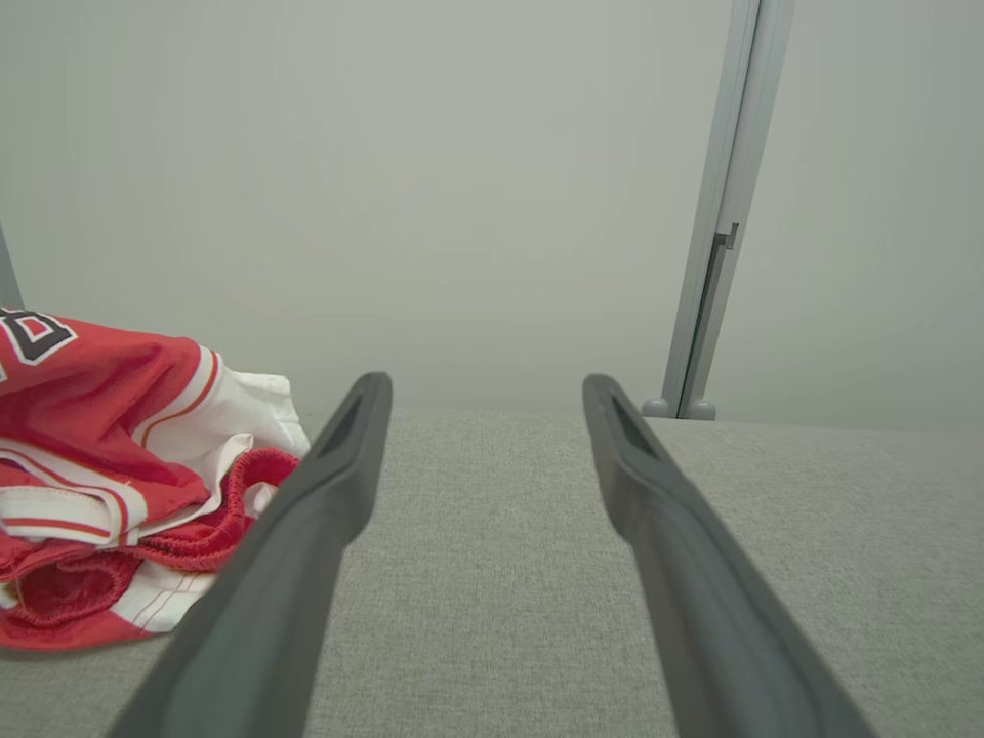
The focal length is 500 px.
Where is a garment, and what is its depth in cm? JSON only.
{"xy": [73, 457], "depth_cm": 24.6}
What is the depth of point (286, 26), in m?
0.581
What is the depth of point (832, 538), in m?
0.306
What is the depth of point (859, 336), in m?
0.706
